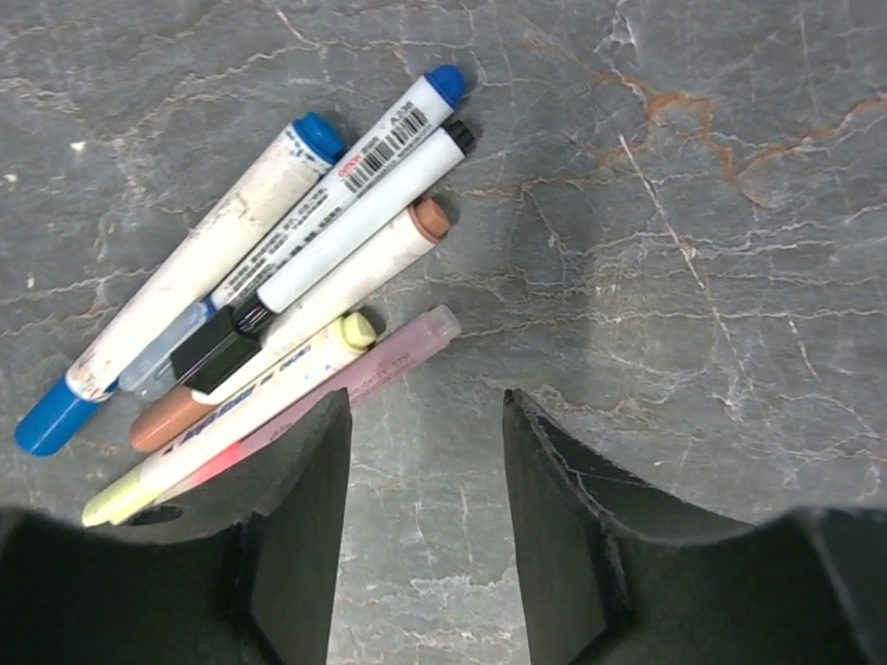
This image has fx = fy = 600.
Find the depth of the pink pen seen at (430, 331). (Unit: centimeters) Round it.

It's roughly 17 cm from the lens.

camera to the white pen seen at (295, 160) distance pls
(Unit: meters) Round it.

0.15 m from the camera.

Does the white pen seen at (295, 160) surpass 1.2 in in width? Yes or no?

No

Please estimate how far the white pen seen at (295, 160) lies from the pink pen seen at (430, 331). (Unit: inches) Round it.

Roughly 2 in in a straight line.

